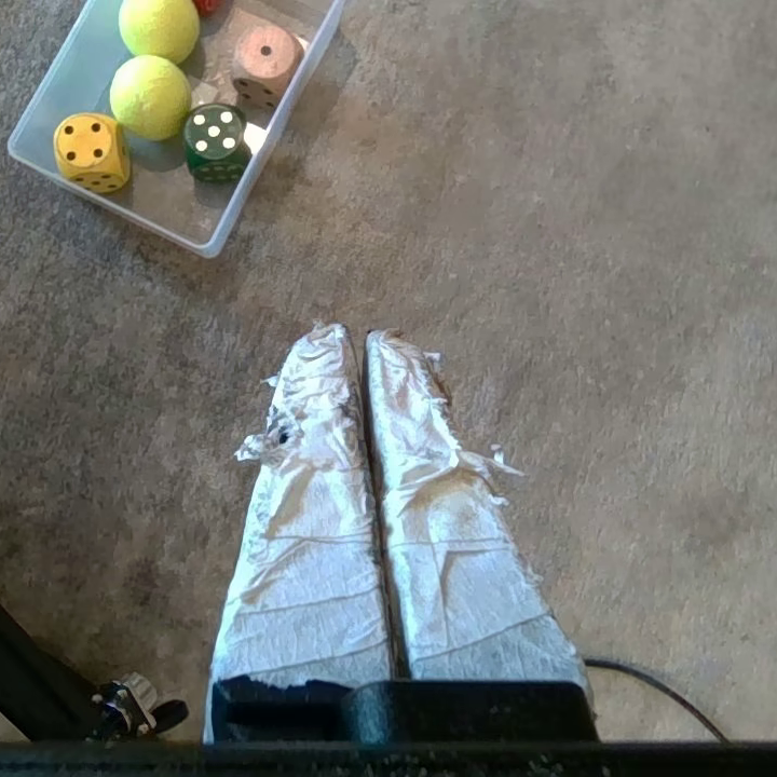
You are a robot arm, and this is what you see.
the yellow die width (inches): 2.2
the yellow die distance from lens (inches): 21.9
